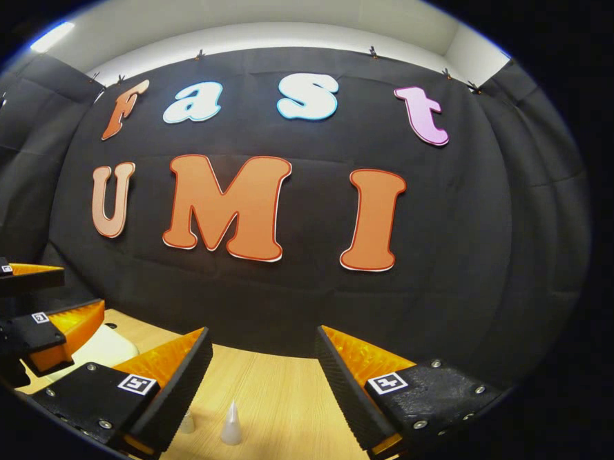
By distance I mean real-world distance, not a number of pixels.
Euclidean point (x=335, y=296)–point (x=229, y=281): 29.6 centimeters
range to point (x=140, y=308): 59.3 centimeters
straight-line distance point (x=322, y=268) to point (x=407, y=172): 39.3 centimeters
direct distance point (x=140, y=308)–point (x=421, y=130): 118.3 centimeters
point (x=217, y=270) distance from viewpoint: 57.6 centimeters
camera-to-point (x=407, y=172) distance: 58.3 centimeters
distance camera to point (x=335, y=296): 58.5 centimeters
